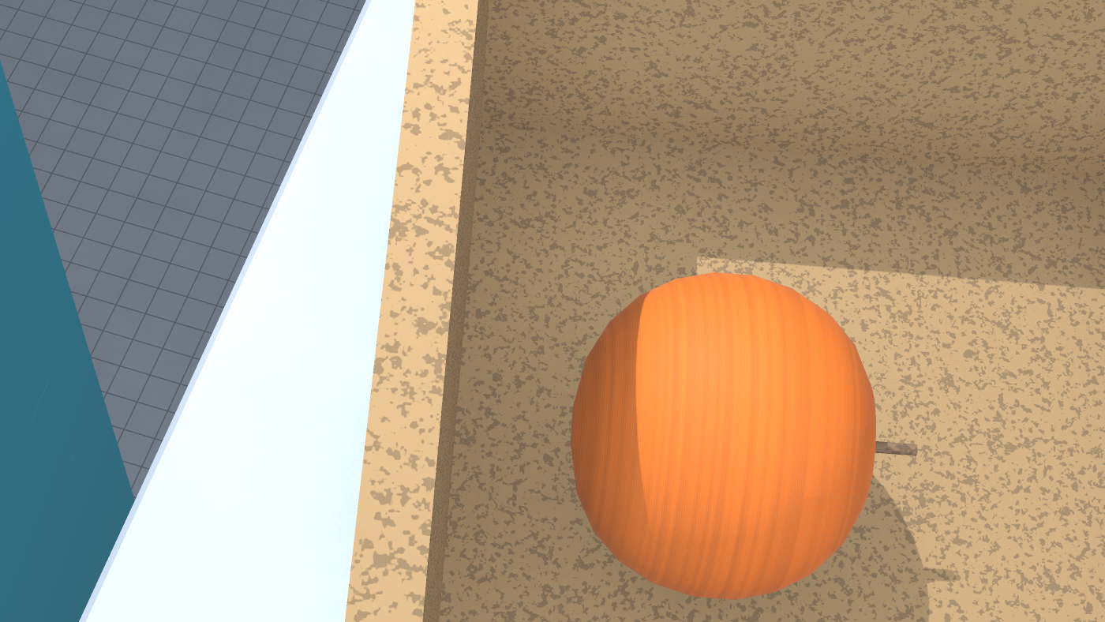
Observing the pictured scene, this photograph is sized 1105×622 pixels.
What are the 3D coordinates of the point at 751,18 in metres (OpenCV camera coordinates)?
(0.047, -0.069, 0.418)

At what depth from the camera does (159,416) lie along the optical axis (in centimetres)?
130.1

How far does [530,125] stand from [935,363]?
119 mm

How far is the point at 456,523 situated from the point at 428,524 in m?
0.183

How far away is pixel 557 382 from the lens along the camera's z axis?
0.423 m

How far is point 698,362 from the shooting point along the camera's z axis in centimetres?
35.0

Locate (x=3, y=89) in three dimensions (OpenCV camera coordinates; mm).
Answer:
(-244, -98, 788)

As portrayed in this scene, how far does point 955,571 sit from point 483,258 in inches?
5.33

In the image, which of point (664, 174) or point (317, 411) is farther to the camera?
point (664, 174)

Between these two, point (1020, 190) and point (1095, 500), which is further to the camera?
point (1020, 190)

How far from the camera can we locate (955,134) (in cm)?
45.3

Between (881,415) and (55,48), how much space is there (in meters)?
1.174

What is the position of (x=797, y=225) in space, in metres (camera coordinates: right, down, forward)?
(0.062, -0.022, 0.451)

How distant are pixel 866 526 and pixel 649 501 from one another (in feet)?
0.260

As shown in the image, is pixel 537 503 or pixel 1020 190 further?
pixel 1020 190

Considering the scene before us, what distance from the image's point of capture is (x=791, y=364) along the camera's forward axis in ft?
1.152

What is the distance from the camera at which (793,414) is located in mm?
348

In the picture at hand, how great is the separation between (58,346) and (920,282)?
0.617m

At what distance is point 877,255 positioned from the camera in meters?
0.448

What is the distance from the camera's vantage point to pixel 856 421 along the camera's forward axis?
1.171 feet

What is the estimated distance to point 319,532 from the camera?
402 millimetres
